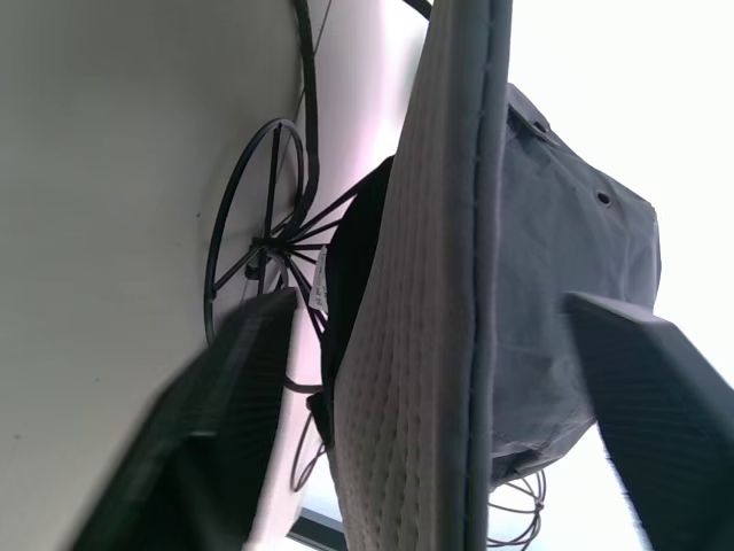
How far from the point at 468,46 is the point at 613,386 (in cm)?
6.3

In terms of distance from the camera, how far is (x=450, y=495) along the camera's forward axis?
67mm

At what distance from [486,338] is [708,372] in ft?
0.11

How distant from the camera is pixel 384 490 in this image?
0.323 feet

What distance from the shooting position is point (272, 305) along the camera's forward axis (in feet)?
0.30

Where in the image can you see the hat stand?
(257, 248)

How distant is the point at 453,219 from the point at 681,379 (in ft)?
0.14

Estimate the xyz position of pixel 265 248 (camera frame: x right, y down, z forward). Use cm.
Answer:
(-6.6, -1.9, 31.7)

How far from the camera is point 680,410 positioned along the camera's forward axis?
6.6 centimetres

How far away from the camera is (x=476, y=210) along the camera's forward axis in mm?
68

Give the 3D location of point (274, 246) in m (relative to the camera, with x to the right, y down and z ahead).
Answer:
(-0.062, -0.021, 0.329)

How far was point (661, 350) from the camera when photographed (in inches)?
2.80

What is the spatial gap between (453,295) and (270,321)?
0.04 m

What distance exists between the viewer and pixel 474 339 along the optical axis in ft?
0.22

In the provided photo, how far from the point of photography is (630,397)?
0.08 m
